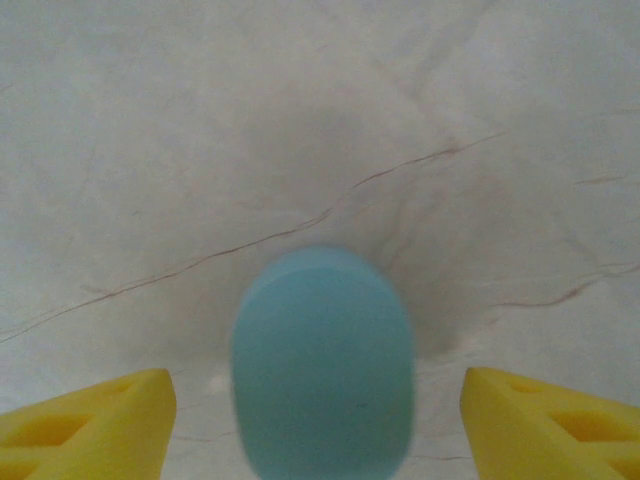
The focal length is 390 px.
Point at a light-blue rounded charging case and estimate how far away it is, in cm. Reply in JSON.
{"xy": [322, 365], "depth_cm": 8.4}
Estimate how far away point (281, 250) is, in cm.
10.2
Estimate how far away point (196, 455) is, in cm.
11.5
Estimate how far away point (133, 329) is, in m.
0.105
